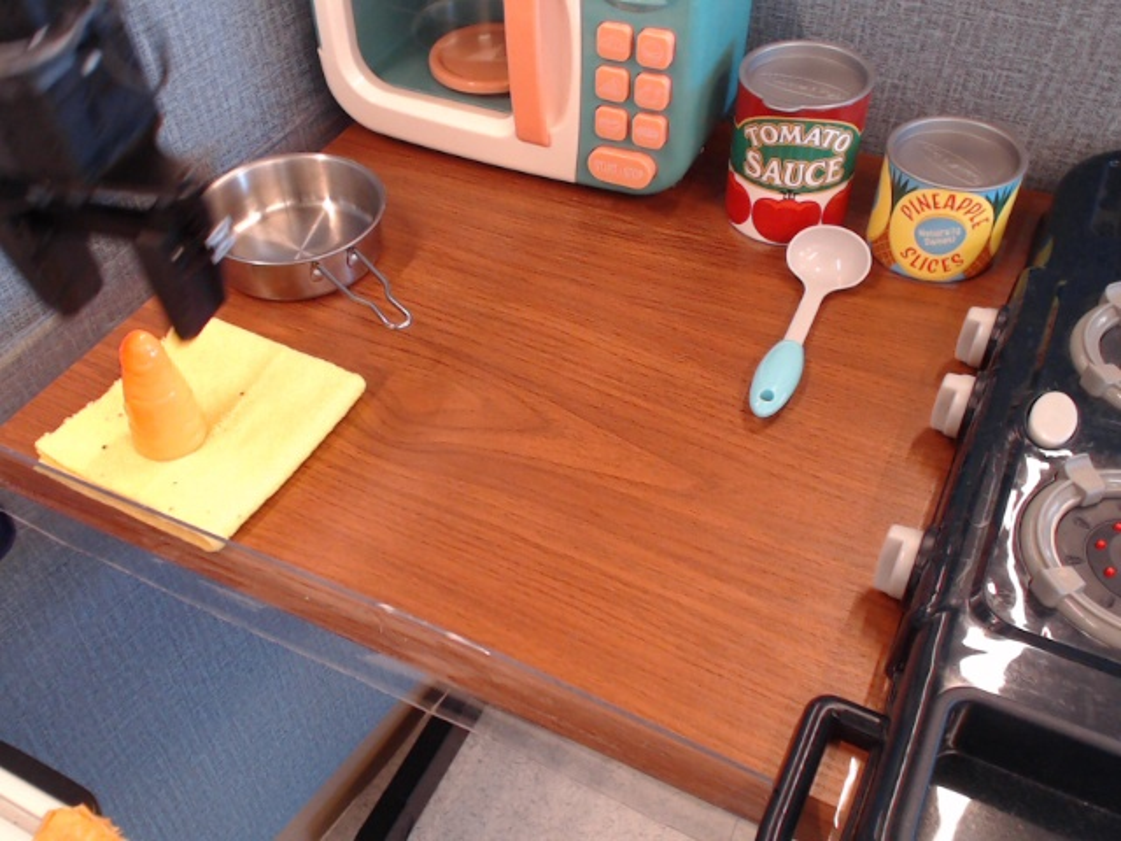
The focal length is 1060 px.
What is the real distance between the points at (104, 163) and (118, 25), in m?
0.044
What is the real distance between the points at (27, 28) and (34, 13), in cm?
0.5
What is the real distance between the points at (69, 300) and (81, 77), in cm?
9.8
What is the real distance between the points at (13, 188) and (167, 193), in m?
0.073
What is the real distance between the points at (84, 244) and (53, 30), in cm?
10.1
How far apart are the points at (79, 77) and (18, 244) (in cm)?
7.2
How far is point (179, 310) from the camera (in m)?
0.371
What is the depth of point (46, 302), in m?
0.395
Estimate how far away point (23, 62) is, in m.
0.308
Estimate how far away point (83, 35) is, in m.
0.330
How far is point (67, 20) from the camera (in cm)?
32.3
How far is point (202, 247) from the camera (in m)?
0.356
